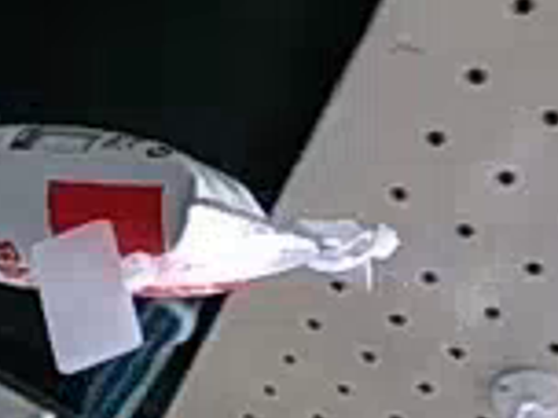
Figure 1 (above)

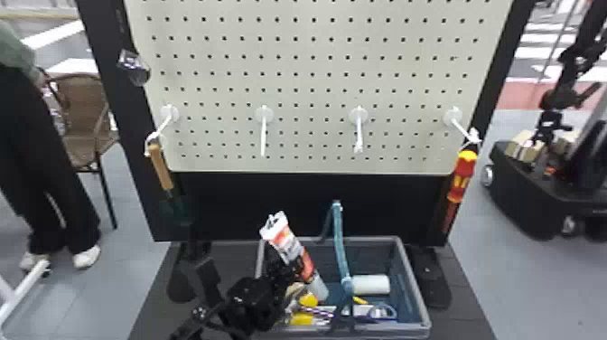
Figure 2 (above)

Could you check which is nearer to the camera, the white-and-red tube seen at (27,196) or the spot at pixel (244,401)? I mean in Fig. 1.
the white-and-red tube seen at (27,196)
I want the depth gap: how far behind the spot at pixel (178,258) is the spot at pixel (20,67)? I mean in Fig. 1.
0.250 meters
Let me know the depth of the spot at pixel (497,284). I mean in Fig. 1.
0.319 meters
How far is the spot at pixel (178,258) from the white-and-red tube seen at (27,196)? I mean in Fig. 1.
0.025 meters
